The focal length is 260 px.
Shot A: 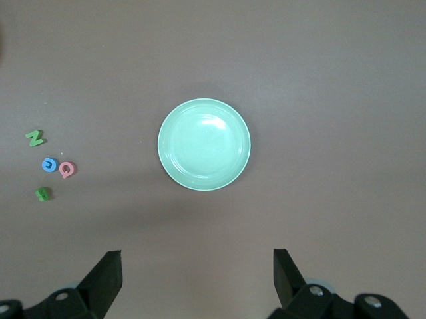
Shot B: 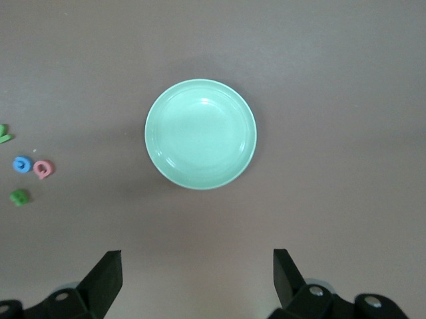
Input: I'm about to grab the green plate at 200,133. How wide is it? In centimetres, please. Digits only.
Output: 20.1
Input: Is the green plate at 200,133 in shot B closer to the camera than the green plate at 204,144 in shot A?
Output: Yes.
